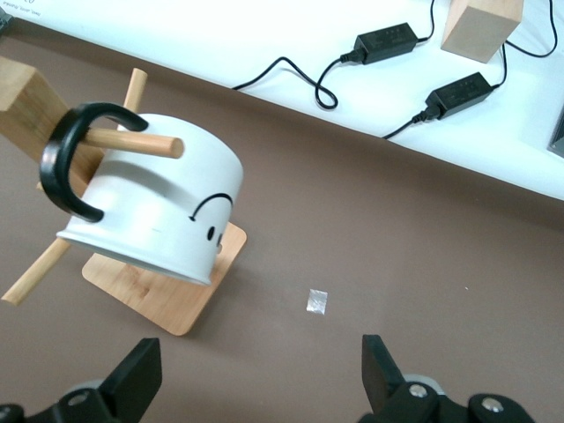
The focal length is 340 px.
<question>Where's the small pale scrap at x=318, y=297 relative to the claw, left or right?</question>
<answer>right</answer>
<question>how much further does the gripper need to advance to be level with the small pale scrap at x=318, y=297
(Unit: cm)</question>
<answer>29.0</answer>
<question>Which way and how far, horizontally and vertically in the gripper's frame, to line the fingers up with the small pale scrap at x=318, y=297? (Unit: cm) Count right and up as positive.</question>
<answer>5.5, -7.4</answer>
